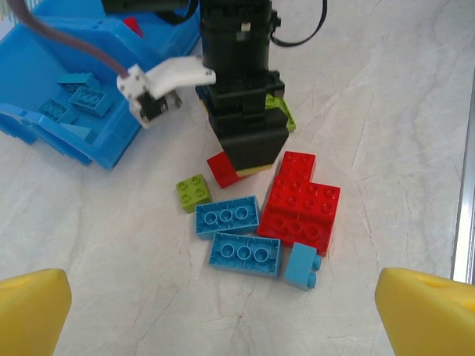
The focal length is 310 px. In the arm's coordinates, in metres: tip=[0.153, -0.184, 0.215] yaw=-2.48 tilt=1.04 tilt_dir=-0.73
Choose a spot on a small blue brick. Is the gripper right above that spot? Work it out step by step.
Small blue brick: at (303, 266)
Going straight down, the gripper lands at: (289, 332)
Offset right in the picture ≈ 0.019 m
Offset up in the picture ≈ 0.046 m
Picture right, in the arm's axes = (cos(yaw), sin(yaw)) = (cos(-2.48), sin(-2.48)) = (-0.789, -0.614)
Picture up, in the arm's axes = (-sin(yaw), cos(yaw)) = (0.614, -0.789)
Move = offset right * picture right + offset up * picture up = 0.019 * (-0.789, -0.614) + 0.046 * (0.614, -0.789) = (0.013, -0.048) m
New position = tip + move = (0.153, -0.184) + (0.013, -0.048) = (0.166, -0.232) m
Distance to move = sqrt(0.013^2 + (-0.048)^2) = 0.050 m
Lined up (within 0.02 m)? 0.050 >= 0.02, so no
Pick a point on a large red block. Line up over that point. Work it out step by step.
Large red block: at (301, 203)
Going straight down, the gripper lands at: (289, 332)
Offset right in the picture ≈ 0.026 m
Offset up in the picture ≈ 0.107 m
Picture right, in the arm's axes = (cos(yaw), sin(yaw)) = (cos(-2.48), sin(-2.48)) = (-0.789, -0.614)
Picture up, in the arm's axes = (-sin(yaw), cos(yaw)) = (0.614, -0.789)
Move = offset right * picture right + offset up * picture up = 0.026 * (-0.789, -0.614) + 0.107 * (0.614, -0.789) = (0.045, -0.100) m
New position = tip + move = (0.153, -0.184) + (0.045, -0.100) = (0.198, -0.284) m
Distance to move = sqrt(0.045^2 + (-0.100)^2) = 0.110 m
Lined up already (within 0.02 m)? 0.110 >= 0.02, so no
